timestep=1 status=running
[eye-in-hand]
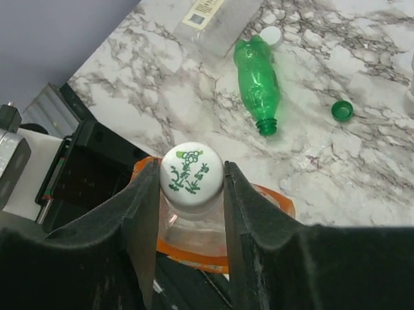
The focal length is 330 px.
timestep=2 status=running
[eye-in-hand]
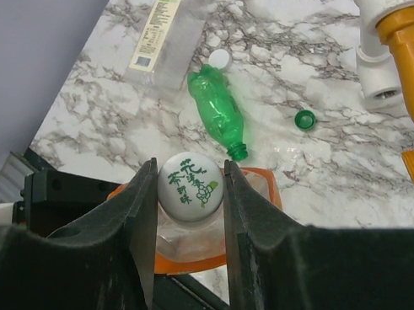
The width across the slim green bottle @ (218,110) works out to 2.3 inches.
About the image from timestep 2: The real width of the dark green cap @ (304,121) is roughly 1.2 inches.
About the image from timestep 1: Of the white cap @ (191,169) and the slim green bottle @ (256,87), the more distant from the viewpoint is the slim green bottle.
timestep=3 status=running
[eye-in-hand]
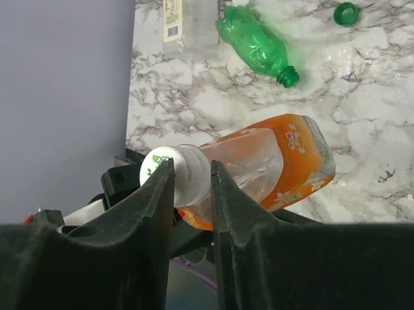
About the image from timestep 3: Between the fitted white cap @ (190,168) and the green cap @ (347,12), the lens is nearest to the fitted white cap.
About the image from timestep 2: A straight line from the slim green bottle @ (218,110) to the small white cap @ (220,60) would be 4.5 inches long.
